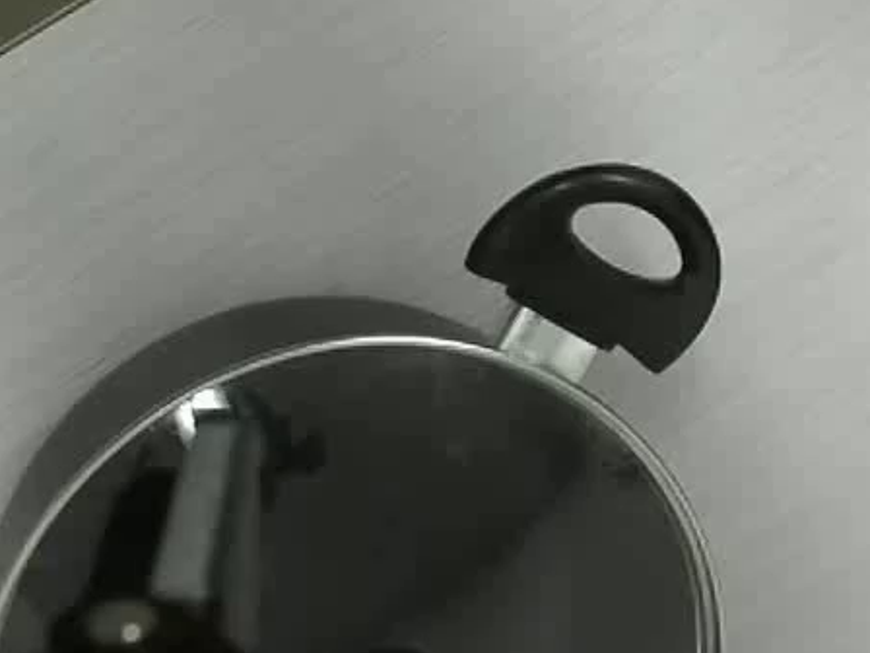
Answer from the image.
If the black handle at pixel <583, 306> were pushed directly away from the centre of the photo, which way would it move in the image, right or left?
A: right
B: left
A
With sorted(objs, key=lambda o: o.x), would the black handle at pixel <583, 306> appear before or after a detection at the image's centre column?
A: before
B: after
B
